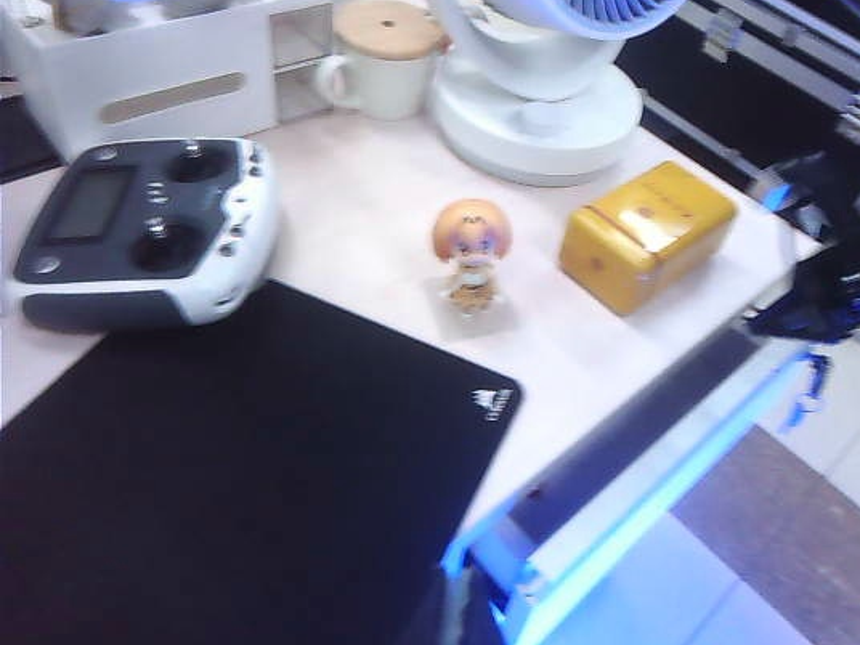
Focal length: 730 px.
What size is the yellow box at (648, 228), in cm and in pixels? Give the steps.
True span ≈ 14.1 cm
Edge pixels: (577, 280), (708, 186)
Apparent span = √((708 - 577)² + (280 - 186)²) = 161 px
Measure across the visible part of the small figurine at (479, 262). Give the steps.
True span ≈ 7.8 cm
Edge pixels: (461, 201), (491, 301)
Apparent span = √((491 - 461)² + (301 - 201)²) = 104 px
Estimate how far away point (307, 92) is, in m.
0.684
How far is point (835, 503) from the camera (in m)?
1.379
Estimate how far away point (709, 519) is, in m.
1.311
